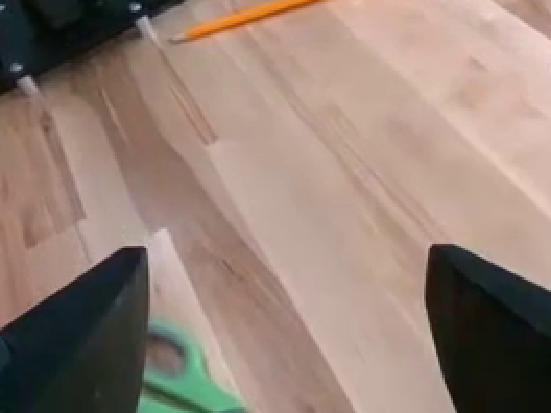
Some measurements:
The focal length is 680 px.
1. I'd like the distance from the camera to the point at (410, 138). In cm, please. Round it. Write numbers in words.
Forty-one centimetres
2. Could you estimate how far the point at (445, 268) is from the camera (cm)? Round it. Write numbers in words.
Ten centimetres
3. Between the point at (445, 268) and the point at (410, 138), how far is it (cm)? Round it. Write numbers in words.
Thirty-two centimetres
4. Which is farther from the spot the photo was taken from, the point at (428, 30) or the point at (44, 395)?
The point at (428, 30)
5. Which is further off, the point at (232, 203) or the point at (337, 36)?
The point at (337, 36)
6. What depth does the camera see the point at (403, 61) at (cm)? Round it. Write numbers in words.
Forty-five centimetres
